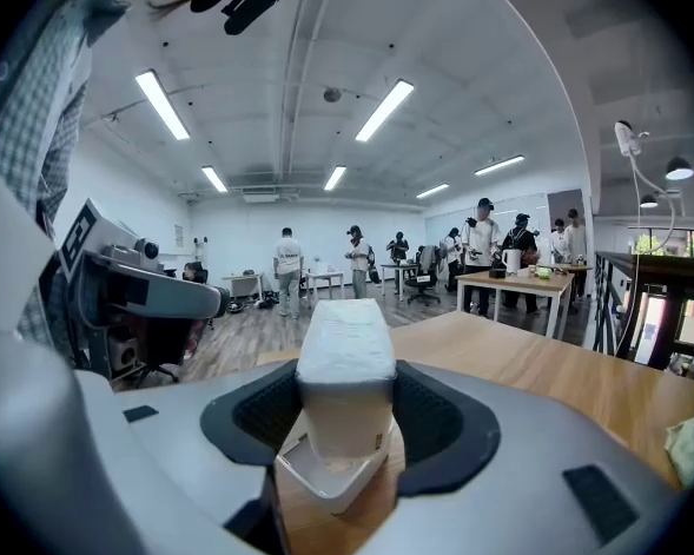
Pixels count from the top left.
Camera distance of the surface at (248, 334) in meters? Answer: 2.44 meters
What's farther from the viewpoint: the surface at (502, 179) or the surface at (275, 342)? Answer: the surface at (502, 179)
Please estimate how far the surface at (416, 279) lies from the surface at (248, 334). [meters] Answer: 3.13 meters
What's the z-distance of the surface at (474, 149) from the camera in meters? Answer: 3.41 meters
Tell me the distance from the camera to the surface at (412, 205). [meters] Answer: 6.05 meters
